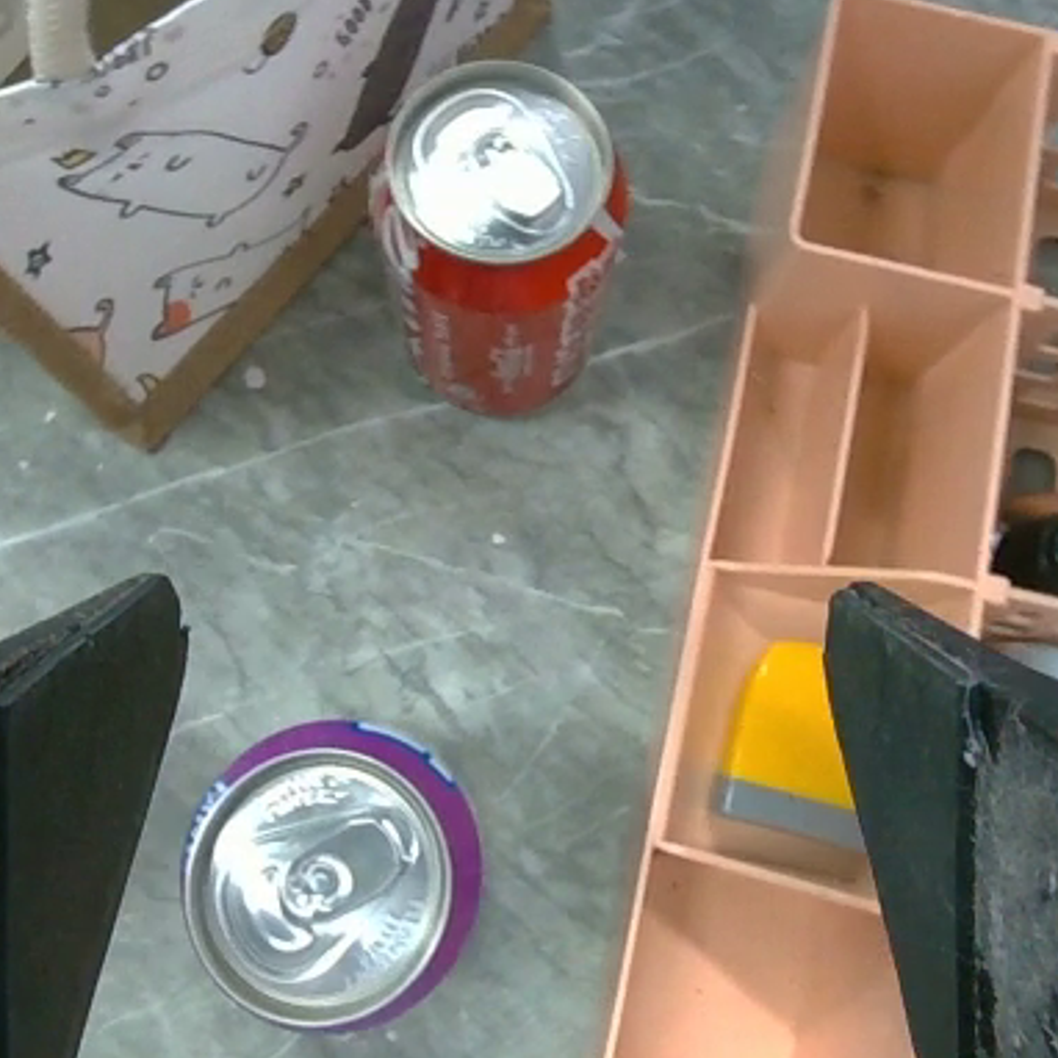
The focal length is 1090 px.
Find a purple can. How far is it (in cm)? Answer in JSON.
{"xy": [330, 871], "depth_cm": 22.2}
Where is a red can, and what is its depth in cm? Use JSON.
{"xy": [502, 186], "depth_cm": 25.9}
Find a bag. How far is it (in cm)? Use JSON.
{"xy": [131, 206], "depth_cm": 27.0}
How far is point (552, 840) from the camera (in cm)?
33.4
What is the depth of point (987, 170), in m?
0.332
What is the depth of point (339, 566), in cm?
35.1
